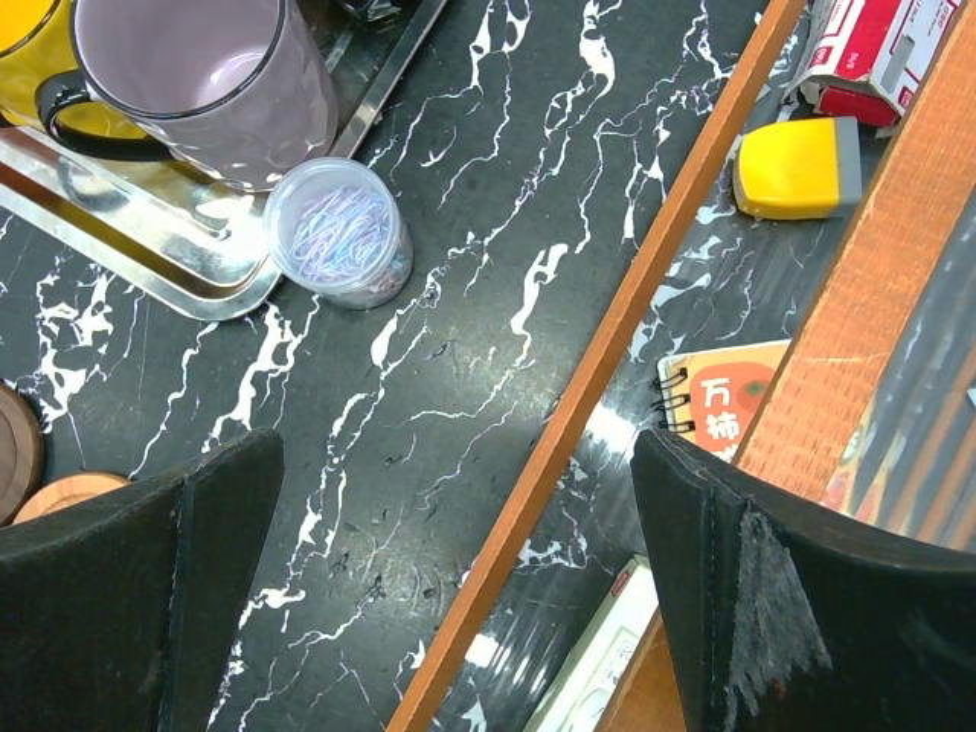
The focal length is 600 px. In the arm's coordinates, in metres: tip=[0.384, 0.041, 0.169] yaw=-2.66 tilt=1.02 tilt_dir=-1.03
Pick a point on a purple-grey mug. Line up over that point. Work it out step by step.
Purple-grey mug: pixel (249, 80)
Where the gripper would land: (492, 446)
Offset right in the image ≈ -0.091 m
Offset up in the image ≈ 0.140 m
Image right, in the arm's axes = (cos(yaw), sin(yaw)) = (cos(-2.66), sin(-2.66)) = (-0.886, -0.463)
Image up, in the arm's axes = (-sin(yaw), cos(yaw)) = (0.463, -0.886)
Move = offset right × image right + offset up × image up = -0.091 × (-0.886, -0.463) + 0.140 × (0.463, -0.886) = (0.145, -0.082) m
New position = tip + move = (0.384, 0.041) + (0.145, -0.082) = (0.529, -0.041) m
Length of the move = √(0.145² + (-0.082)²) = 0.167 m
Lined up before moving (within 0.02 m)? 0.167 ≥ 0.02, so no
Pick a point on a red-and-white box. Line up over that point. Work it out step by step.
Red-and-white box: pixel (870, 52)
Where the gripper would land: (492, 446)
Offset right in the image ≈ 0.173 m
Offset up in the image ≈ 0.175 m
Image right, in the arm's axes = (cos(yaw), sin(yaw)) = (cos(-2.66), sin(-2.66)) = (-0.886, -0.463)
Image up, in the arm's axes = (-sin(yaw), cos(yaw)) = (0.463, -0.886)
Move = offset right × image right + offset up × image up = 0.173 × (-0.886, -0.463) + 0.175 × (0.463, -0.886) = (-0.072, -0.235) m
New position = tip + move = (0.384, 0.041) + (-0.072, -0.235) = (0.312, -0.194) m
Length of the move = √((-0.072)² + (-0.235)²) = 0.246 m
Lined up before moving (within 0.02 m)? 0.246 ≥ 0.02, so no
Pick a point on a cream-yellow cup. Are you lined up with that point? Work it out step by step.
Cream-yellow cup: pixel (35, 34)
Where the gripper would land: (492, 446)
Offset right in the image ≈ -0.181 m
Offset up in the image ≈ 0.165 m
Image right, in the arm's axes = (cos(yaw), sin(yaw)) = (cos(-2.66), sin(-2.66)) = (-0.886, -0.463)
Image up, in the arm's axes = (-sin(yaw), cos(yaw)) = (0.463, -0.886)
Move = offset right × image right + offset up × image up = -0.181 × (-0.886, -0.463) + 0.165 × (0.463, -0.886) = (0.237, -0.062) m
New position = tip + move = (0.384, 0.041) + (0.237, -0.062) = (0.621, -0.021) m
Length of the move = √(0.237² + (-0.062)²) = 0.245 m
Lined up (within 0.02 m)? 0.245 ≥ 0.02, so no
